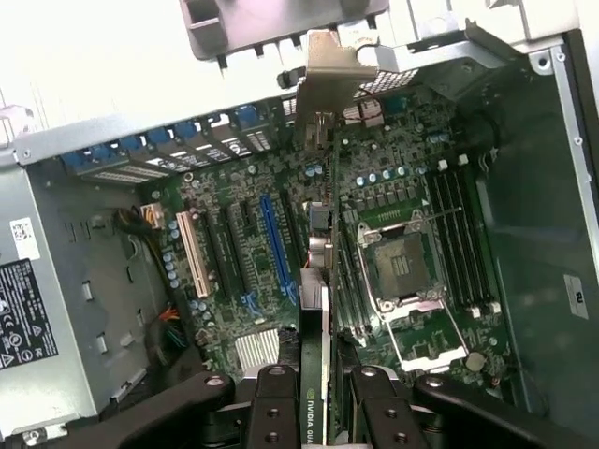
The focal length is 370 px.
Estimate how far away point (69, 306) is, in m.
0.233
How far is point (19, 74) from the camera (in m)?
0.385
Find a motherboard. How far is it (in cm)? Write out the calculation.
Location: (416, 306)
Edge pixels: (190, 332), (483, 227)
Apparent size = √((483 - 190)² + (332 - 227)²) = 311 px
Real size ≈ 31.2 cm
Depth = focal length · real size / apparent size = 370 · 31.2 / 311 = 37.1 cm
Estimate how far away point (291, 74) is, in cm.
21.4
